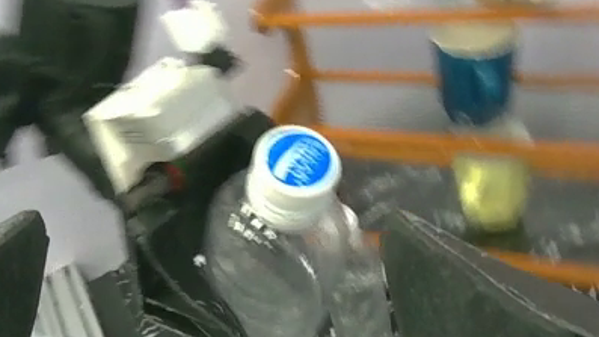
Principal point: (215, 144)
In centimeters, what are the coordinates of the bottle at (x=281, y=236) in a camera-aligned frame (x right, y down, z forward) whose origin is the gripper's fingertip point? Answer: (2.8, 1.7, 8.6)
